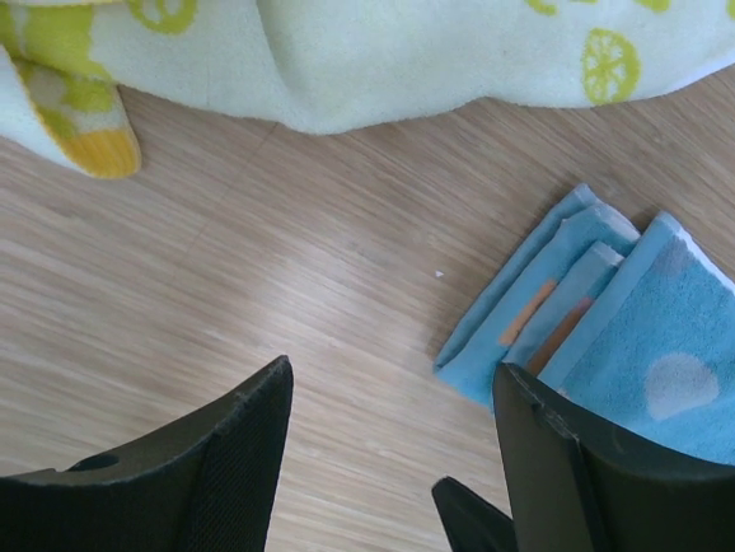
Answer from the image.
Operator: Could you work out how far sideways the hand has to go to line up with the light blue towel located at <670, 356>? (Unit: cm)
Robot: 15.5 cm to the right
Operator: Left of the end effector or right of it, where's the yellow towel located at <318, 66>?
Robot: left
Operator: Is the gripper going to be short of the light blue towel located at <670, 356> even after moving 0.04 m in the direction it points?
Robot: yes
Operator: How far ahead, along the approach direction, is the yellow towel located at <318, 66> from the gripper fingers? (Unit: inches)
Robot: ~4.8 in
